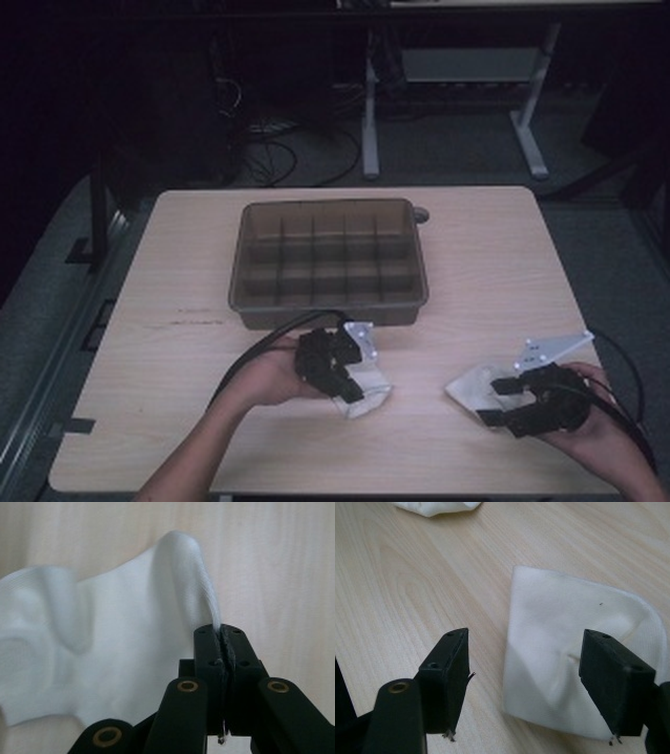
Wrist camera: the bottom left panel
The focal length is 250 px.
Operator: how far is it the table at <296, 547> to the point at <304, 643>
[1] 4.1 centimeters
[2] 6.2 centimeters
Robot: 2
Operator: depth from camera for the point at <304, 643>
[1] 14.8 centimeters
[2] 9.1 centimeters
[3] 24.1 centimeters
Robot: 1
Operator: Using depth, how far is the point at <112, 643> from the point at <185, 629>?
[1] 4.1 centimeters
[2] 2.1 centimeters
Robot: 1
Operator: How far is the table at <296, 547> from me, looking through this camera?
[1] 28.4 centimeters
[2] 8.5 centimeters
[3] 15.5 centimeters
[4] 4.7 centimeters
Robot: 3
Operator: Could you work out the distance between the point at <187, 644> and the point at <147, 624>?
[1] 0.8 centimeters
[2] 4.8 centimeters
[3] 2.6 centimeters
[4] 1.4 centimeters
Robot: 3
